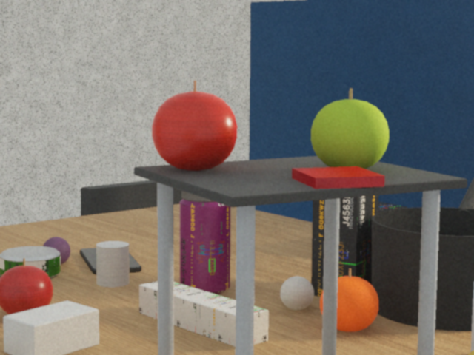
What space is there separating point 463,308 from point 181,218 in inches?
15.28

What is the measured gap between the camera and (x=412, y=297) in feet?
3.901

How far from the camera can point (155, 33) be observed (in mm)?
4760

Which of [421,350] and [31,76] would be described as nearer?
[421,350]

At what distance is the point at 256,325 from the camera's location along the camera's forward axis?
111.5cm

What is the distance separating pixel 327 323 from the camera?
101.9cm

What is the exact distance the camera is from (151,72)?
4.777 metres

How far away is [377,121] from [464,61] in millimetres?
866

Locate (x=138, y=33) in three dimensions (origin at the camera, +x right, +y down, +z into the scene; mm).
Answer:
(-466, -684, 4719)

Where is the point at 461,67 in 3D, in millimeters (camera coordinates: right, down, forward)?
(383, -187, 1694)

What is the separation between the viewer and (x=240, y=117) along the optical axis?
5049mm

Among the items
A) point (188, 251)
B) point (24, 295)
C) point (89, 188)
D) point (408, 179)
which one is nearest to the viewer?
point (408, 179)

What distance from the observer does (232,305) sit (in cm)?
114.5

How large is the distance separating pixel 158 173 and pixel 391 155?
102.2cm

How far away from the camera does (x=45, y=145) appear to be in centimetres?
456.4

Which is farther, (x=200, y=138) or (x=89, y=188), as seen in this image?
(x=89, y=188)

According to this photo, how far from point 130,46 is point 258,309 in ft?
12.139
